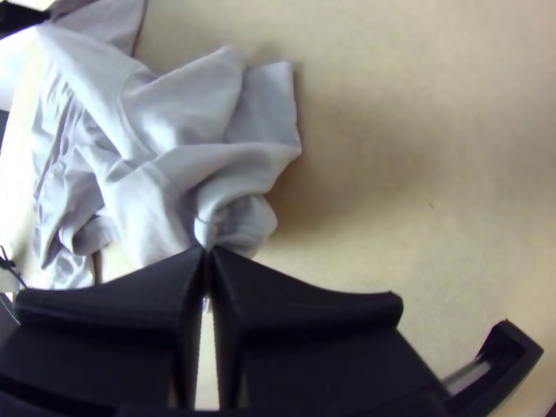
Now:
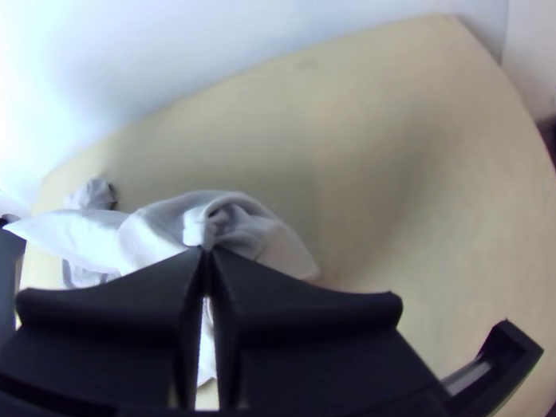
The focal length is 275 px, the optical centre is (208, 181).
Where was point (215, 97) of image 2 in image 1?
out of view
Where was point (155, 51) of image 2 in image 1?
out of view
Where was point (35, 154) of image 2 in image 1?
hidden
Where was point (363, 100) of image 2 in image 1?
out of view
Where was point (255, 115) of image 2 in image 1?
out of view
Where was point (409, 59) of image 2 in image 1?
out of view
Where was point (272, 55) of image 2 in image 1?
out of view
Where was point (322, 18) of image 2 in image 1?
out of view
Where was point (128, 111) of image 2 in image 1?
out of view
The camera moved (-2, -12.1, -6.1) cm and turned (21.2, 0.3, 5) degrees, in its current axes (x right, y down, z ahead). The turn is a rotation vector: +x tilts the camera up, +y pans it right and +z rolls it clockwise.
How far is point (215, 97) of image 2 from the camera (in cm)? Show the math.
Same point in image 1: out of view, so can't triangulate
Depth by eye ≈ 48.1 cm
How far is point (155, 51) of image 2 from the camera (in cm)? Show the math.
Same point in image 1: out of view, so can't triangulate
Depth by eye ≈ 47.2 cm
